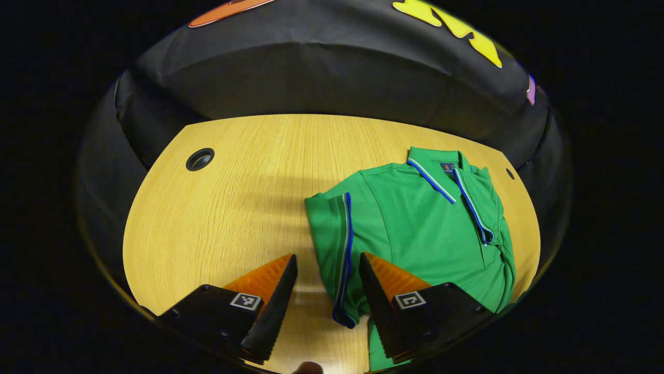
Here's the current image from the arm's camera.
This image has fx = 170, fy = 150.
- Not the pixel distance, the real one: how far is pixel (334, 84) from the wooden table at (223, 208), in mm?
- 284 millimeters
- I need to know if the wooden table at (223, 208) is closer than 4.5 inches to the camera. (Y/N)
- N
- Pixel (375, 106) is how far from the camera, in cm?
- 28.4 centimeters
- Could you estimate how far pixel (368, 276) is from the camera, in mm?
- 106 millimeters
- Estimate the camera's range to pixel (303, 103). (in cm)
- 27.3 centimeters
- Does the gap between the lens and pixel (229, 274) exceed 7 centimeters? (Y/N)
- Y
